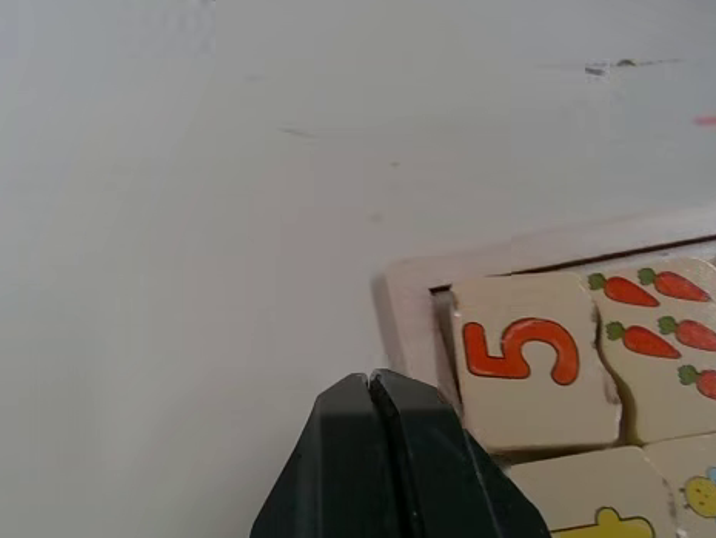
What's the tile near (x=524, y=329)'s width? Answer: It's about 1.0 in across.
